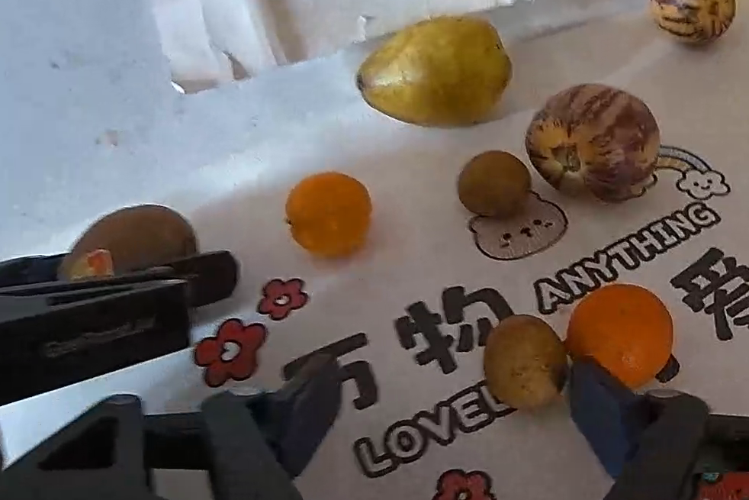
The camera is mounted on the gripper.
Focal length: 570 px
<question>If image x increased to the left instead, would the x of the orange at (x=620, y=331) minus the x of the pear be positive or negative?</question>
<answer>Negative.</answer>
<question>With only leftward moves allowed in the camera's view, which of the pear or the orange at (x=620, y=331) should be moved to close the gap between them?</question>
<answer>The orange.</answer>
<question>Is the small tan fruit at (x=523, y=359) lost if only the left half of the frame is kept?</question>
<answer>Yes.</answer>
<question>Would the small tan fruit at (x=523, y=359) need a longer hook than the pear to pull it in to the camera?</question>
<answer>No.</answer>
